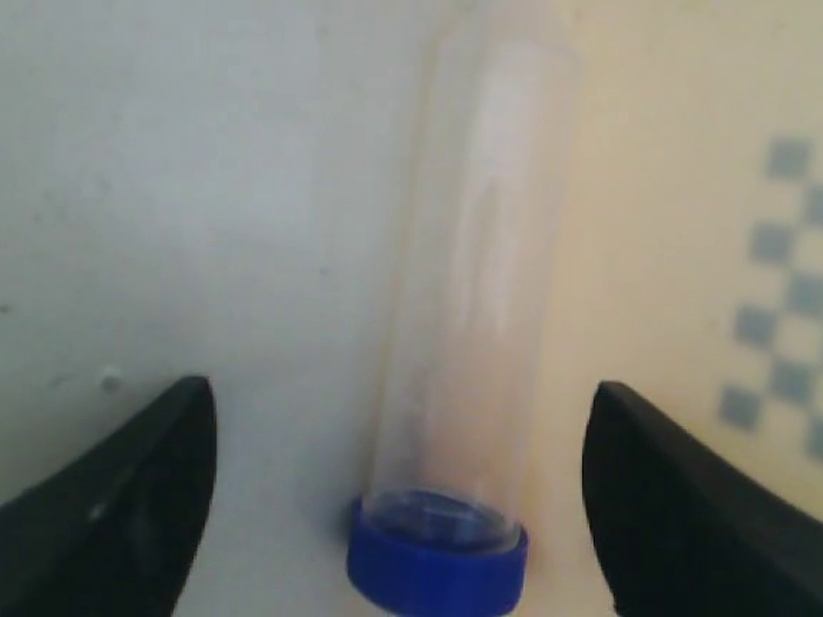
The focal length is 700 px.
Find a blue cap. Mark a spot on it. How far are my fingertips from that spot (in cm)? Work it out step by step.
Where the fingertips would meet: at (406, 431), depth: about 12.0 cm
Blue cap: at (439, 568), depth: about 11.4 cm
Forward = object depth - fingertip depth = 11.4 - 12.0 = -0.6 cm
Right of the fingertips: about 0.5 cm
Down from the fingertips: about 2.0 cm
Distance = sqrt(forward^2 + right^2 + down^2) = sqrt((-0.6)^2 + 0.5^2 + 2.0^2) = 2.1 cm
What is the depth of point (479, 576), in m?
0.116
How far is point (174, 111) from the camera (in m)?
0.112
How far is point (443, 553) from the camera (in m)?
0.115
